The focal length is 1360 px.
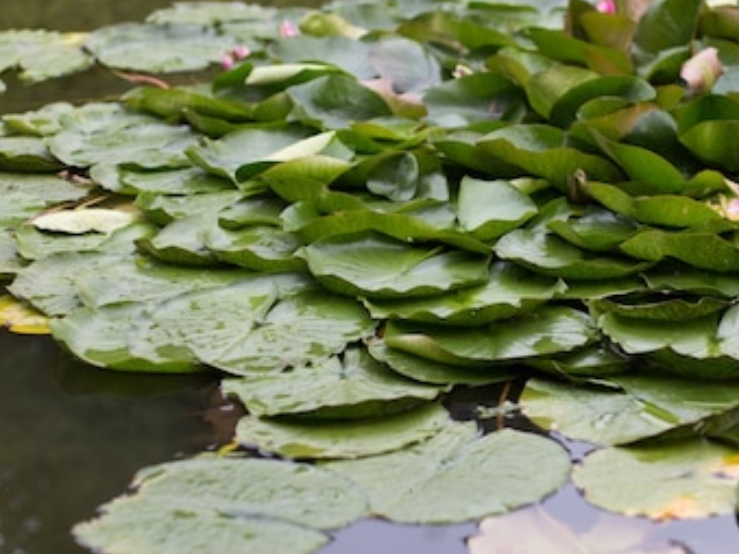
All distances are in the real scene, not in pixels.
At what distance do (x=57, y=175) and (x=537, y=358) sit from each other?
1.28 metres

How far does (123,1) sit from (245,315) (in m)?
2.56

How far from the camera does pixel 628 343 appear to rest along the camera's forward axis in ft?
5.88

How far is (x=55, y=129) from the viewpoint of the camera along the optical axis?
9.57 ft

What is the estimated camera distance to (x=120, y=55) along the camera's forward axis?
3484 millimetres

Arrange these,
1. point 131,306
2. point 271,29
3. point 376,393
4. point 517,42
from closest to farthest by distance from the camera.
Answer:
point 376,393, point 131,306, point 517,42, point 271,29

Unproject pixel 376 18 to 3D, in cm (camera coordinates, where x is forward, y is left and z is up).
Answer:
(345, -2, 65)

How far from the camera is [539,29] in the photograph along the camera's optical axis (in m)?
2.75

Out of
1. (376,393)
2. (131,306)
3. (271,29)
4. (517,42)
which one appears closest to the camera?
(376,393)

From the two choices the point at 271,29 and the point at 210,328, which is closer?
the point at 210,328

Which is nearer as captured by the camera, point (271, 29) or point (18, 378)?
point (18, 378)

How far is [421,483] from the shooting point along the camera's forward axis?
160 cm

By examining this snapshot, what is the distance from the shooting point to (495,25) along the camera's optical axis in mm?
3293

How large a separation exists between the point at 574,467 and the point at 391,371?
1.01ft

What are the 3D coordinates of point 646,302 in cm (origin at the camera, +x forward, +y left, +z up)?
(198, -40, -4)

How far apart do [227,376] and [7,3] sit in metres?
2.82

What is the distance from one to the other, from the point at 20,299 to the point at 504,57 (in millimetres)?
1047

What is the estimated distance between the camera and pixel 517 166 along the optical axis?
7.62ft

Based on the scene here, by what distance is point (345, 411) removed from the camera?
1730mm

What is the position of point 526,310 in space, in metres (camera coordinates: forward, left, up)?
(1.92, -0.22, -0.05)

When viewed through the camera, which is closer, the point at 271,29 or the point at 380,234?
the point at 380,234

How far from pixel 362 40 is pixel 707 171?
3.49 feet

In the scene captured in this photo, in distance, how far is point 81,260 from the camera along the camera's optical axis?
7.38ft
